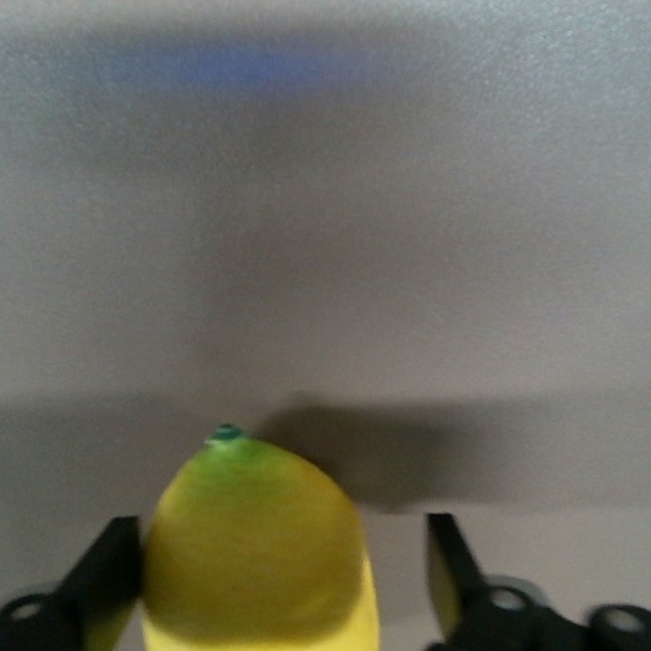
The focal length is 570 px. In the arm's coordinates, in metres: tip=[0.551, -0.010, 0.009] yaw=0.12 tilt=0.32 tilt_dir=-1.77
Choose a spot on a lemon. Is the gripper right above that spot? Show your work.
Lemon: at (257, 585)
Where the gripper would land: (285, 529)
Offset right in the picture ≈ -0.001 m
Offset up in the picture ≈ 0.013 m, ignoring height (the point only appears below the landing spot because of the viewpoint)
Picture right, in the arm's axes = (cos(yaw), sin(yaw)) = (cos(0.12), sin(0.12)) = (0.993, 0.120)
Picture up, in the arm's axes = (-sin(yaw), cos(yaw)) = (-0.120, 0.993)
Move = offset right × picture right + offset up × picture up = -0.001 × (0.993, 0.120) + 0.013 × (-0.120, 0.993) = (-0.003, 0.013) m
New position = tip + move = (0.551, -0.010) + (-0.003, 0.013) = (0.548, 0.003) m
Length of the move = √((-0.003)² + 0.013²) = 0.013 m
Lined up (within 0.02 m)? 0.013 < 0.02, so yes
